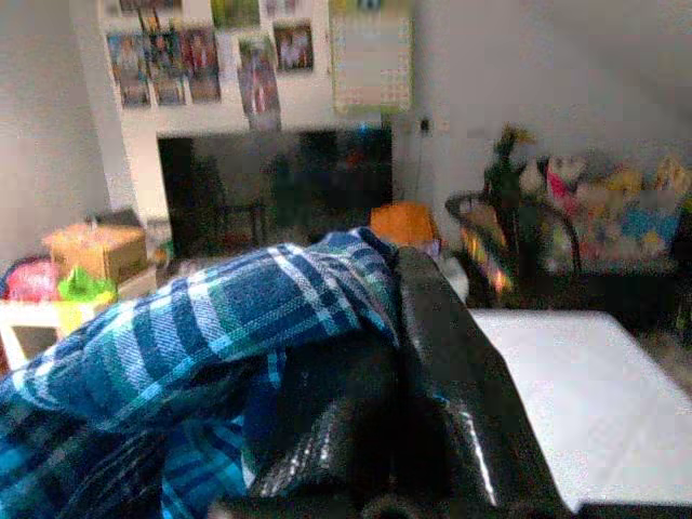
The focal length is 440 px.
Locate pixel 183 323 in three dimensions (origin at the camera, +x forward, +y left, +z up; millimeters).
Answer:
(65, 24, -10)

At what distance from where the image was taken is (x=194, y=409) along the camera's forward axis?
0.073 meters

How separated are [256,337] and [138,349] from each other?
0.061 ft

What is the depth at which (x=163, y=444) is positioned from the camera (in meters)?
0.088

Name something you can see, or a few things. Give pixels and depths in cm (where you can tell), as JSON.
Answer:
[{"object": "blue plaid shirt", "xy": [204, 345], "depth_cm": 6.3}, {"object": "dark TV", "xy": [269, 184]}]

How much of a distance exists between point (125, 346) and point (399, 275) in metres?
0.050

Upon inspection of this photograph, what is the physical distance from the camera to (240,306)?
6.4 cm

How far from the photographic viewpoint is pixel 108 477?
8.8cm

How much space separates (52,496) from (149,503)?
19mm

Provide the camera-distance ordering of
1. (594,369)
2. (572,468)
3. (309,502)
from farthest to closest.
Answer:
(594,369) > (572,468) > (309,502)

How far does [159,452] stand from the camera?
90mm

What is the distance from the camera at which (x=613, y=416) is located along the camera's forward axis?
513 millimetres

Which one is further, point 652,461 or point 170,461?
point 652,461

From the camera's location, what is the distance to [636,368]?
0.610 meters

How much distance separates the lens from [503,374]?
0.065m

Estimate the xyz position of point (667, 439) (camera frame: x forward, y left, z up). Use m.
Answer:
(0.476, -0.351, -0.202)

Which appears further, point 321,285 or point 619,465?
point 619,465

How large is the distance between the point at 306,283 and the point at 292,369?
0.013 metres
